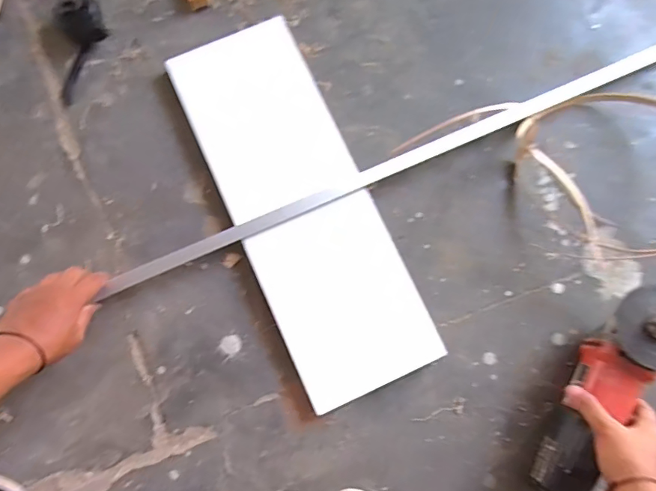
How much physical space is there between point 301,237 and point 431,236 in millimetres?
171

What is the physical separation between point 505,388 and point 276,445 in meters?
0.287

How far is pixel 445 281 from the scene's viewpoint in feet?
1.904

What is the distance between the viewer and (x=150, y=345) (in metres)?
0.546

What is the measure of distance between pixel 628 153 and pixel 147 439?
2.398ft

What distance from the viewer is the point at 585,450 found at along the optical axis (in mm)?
492

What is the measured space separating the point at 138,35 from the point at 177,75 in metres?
0.096

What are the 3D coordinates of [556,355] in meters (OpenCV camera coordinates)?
(0.285, 0.138, 0.567)

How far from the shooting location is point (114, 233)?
567 millimetres

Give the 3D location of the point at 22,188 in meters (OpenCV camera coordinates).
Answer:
(-0.404, -0.076, 0.572)

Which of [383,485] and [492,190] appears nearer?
[383,485]

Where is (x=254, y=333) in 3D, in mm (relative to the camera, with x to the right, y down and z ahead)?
(-93, 110, 553)

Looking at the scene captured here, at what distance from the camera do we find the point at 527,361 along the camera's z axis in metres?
0.566

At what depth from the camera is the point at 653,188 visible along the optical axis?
2.024 feet

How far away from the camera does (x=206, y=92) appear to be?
0.590 meters

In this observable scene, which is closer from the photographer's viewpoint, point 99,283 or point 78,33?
point 99,283

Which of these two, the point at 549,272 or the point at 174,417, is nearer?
the point at 174,417

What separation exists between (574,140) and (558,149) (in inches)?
1.51

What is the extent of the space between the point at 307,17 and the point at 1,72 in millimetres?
435

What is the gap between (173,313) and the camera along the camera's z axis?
1.813 ft

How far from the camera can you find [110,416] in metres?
0.530
